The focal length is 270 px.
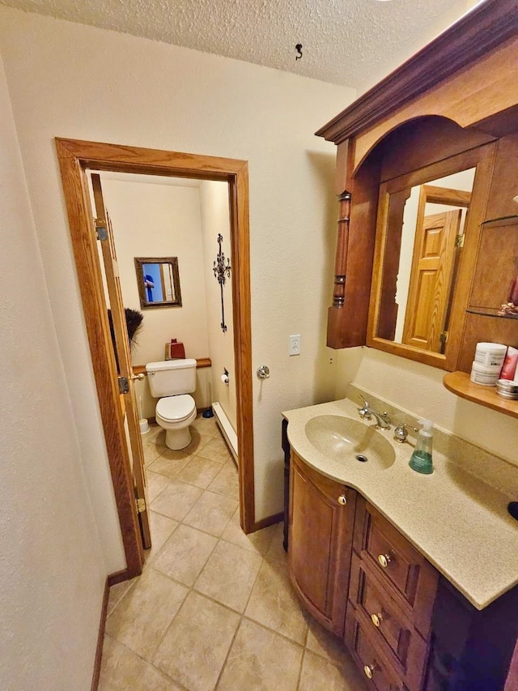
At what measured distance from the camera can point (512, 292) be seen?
0.76m

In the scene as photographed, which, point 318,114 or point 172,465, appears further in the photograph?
point 172,465

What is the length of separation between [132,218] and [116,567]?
274 cm

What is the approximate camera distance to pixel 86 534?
1.17 meters

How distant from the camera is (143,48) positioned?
3.34 ft

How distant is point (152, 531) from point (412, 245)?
2201mm

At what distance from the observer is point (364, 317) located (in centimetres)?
138

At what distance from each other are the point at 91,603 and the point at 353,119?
7.36 ft

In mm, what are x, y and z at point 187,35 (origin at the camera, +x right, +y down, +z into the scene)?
(-269, -1164, 1011)

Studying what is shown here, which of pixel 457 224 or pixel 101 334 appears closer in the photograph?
pixel 457 224

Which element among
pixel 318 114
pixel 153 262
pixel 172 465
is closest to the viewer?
pixel 318 114

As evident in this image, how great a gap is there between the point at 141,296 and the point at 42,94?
1949mm

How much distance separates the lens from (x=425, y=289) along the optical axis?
112cm

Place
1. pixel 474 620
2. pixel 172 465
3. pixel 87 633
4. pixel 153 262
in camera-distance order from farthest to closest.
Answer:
pixel 153 262, pixel 172 465, pixel 87 633, pixel 474 620

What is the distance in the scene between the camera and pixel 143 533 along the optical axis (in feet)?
5.25

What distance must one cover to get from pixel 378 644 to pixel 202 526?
1.17 m

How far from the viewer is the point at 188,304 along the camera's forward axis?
3010 mm

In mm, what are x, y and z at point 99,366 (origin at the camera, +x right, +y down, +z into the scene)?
(-694, 92, 1175)

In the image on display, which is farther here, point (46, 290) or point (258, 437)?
point (258, 437)

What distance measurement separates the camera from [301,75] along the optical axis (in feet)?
4.05

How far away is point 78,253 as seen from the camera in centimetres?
106

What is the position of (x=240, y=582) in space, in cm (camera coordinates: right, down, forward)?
(-10, 127, 144)

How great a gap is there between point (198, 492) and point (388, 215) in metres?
2.16
